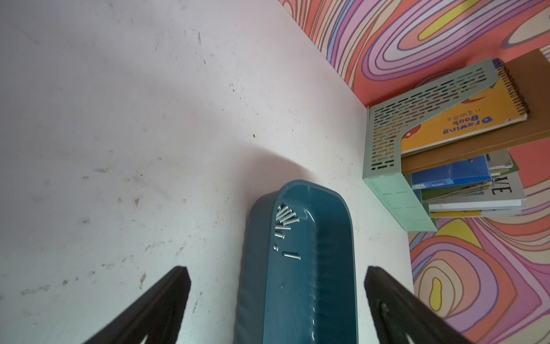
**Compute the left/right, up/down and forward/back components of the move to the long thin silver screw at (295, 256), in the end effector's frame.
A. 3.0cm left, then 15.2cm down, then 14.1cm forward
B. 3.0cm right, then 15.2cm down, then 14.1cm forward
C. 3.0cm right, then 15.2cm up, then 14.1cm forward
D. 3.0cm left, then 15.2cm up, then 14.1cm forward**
B. 3.0cm right, then 15.2cm down, then 14.1cm forward

